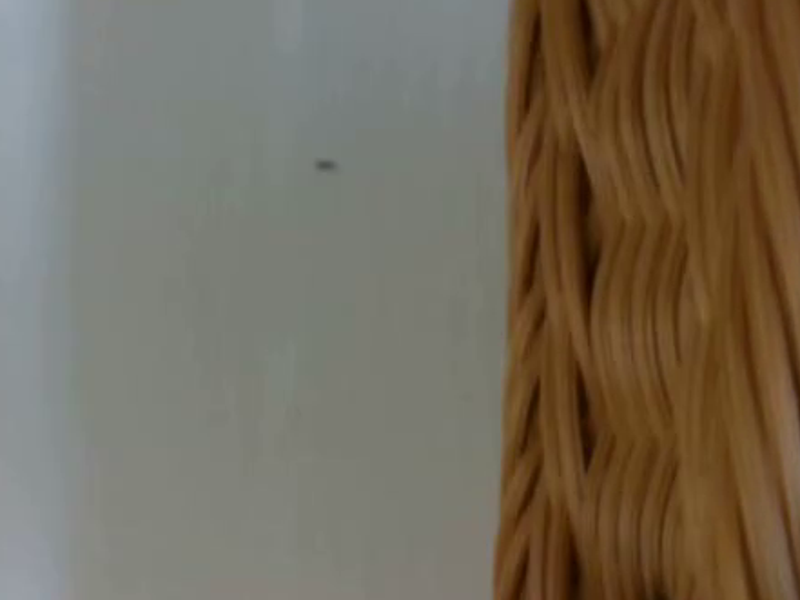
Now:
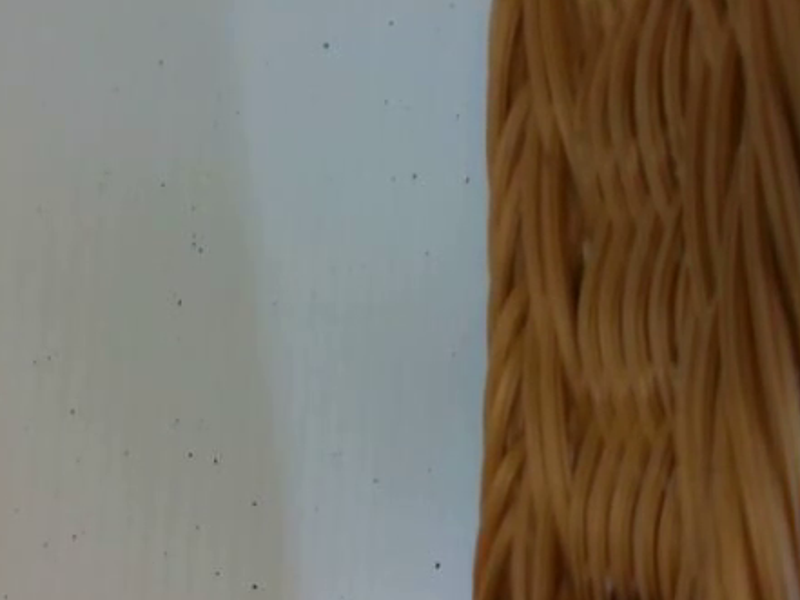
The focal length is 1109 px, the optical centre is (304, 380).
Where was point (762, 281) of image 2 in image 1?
moved
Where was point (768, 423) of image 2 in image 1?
moved
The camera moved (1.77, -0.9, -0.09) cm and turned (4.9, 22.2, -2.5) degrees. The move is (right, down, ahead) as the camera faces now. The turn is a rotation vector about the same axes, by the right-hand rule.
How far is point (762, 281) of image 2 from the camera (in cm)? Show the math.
Same point in image 1: it moved, so can't triangulate
Estimated depth ≈ 9.2 cm
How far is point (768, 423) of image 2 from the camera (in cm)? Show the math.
Same point in image 1: it moved, so can't triangulate
Estimated depth ≈ 9.1 cm
